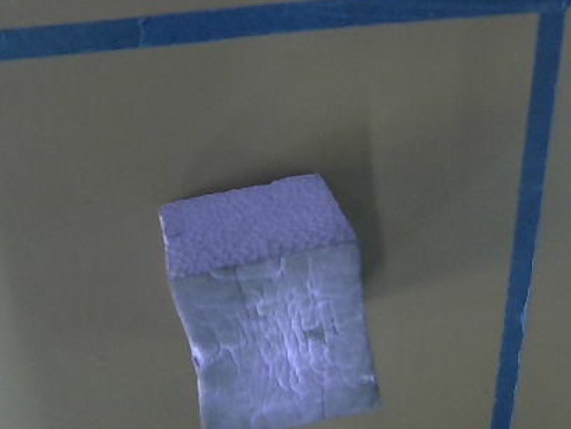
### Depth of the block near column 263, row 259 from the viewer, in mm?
187 mm.

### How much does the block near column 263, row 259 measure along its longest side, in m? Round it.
0.08 m.

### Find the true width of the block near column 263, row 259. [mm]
54 mm.

